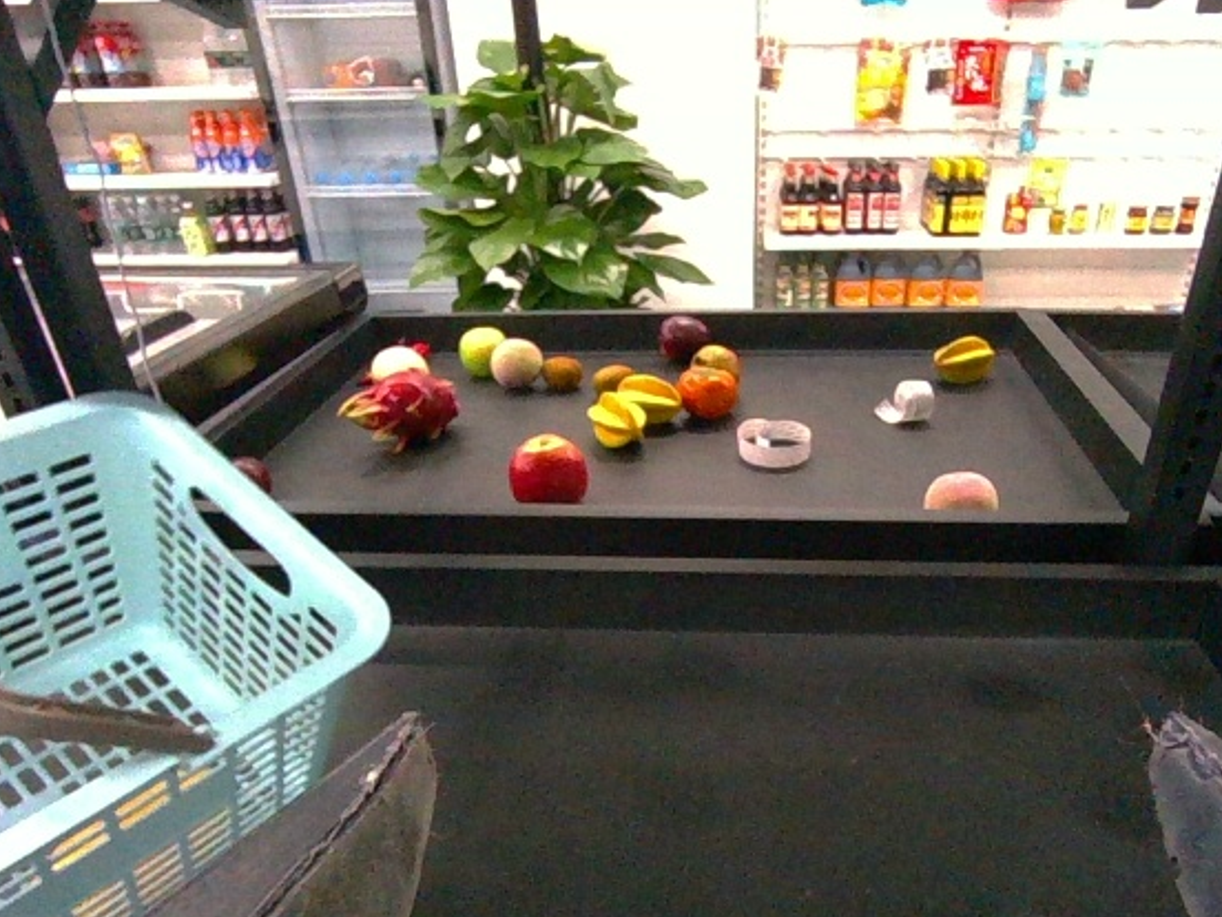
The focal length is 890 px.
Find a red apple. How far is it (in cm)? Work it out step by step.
Position in the image: (550, 466)
Edge pixels: (510, 468), (587, 468)
Apparent span = 587 - 510 = 77 px
Physical span ≈ 9.0 cm
Depth = focal length × physical span / apparent span = 890 × 9.0 / 77 = 104.0 cm
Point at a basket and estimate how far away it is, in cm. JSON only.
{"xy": [127, 605], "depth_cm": 63.4}
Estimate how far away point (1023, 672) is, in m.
0.785
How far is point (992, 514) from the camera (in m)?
0.891
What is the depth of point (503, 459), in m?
1.175
